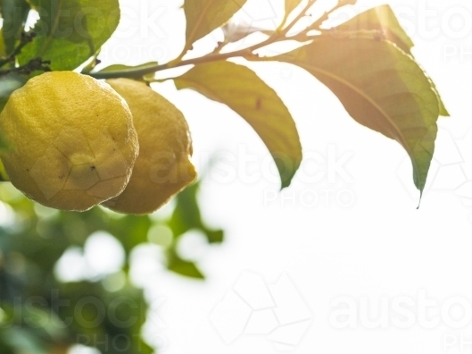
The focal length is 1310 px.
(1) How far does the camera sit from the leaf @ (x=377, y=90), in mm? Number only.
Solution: 642
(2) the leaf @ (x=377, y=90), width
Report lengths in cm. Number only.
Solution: 4.0
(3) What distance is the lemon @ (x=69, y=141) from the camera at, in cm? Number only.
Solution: 58.5
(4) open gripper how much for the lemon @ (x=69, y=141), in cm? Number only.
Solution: 6.4
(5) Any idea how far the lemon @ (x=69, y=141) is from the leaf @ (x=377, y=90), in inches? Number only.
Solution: 6.3
